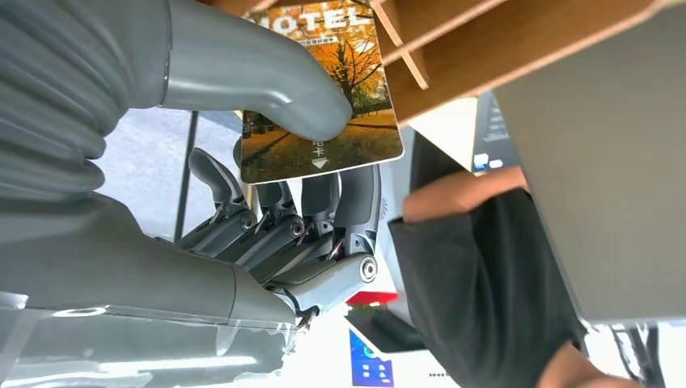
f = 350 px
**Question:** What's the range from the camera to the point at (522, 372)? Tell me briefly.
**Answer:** 56.0 cm or so.

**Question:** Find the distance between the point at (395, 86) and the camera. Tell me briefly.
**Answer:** Close to 18.8 cm.

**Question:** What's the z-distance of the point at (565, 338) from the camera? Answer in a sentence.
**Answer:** It's about 57.7 cm away.

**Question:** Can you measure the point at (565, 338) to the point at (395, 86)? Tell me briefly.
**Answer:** Straight line: 59.8 cm.

